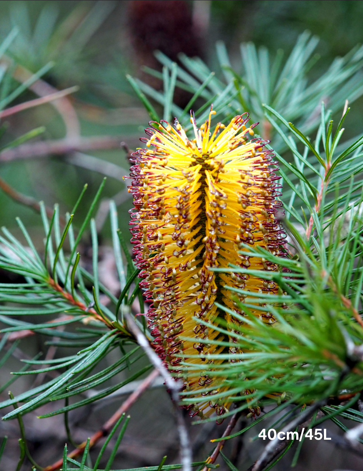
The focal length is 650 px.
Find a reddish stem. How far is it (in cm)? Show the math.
Pixel: (319, 201)
Edges: (307, 238), (329, 163)
Apparent size = √((329 - 307)² + (238 - 163)²) = 78 px
Actual size ≈ 3.2 cm
Depth = focal length · actual size / apparent size = 650 · 3.2 / 78 = 26.7 cm
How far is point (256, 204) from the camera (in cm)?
24.9
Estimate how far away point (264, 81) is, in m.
0.375
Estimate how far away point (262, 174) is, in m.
0.249
